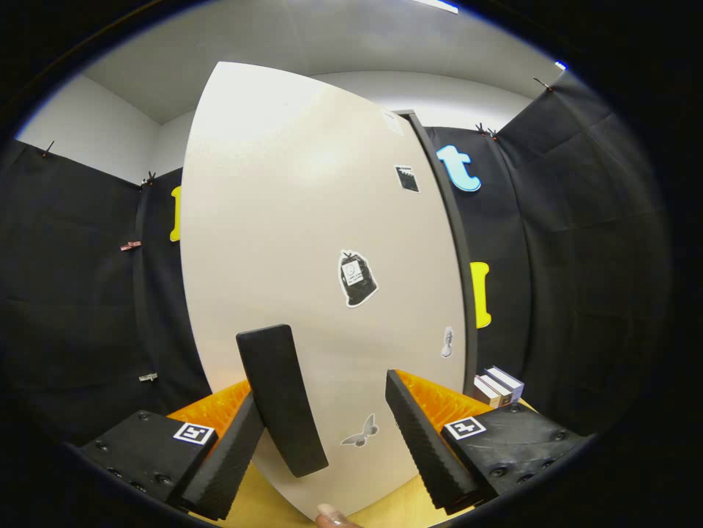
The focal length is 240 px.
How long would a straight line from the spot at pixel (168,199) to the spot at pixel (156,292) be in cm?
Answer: 39.4 centimetres
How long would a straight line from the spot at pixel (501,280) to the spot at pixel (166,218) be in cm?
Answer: 123.4 centimetres
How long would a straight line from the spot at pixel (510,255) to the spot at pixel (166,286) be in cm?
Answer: 122.1 centimetres
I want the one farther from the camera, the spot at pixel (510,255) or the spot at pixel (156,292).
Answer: The spot at pixel (510,255)
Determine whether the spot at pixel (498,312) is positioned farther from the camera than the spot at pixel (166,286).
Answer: Yep
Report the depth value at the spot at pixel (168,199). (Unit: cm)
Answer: 67.2 centimetres
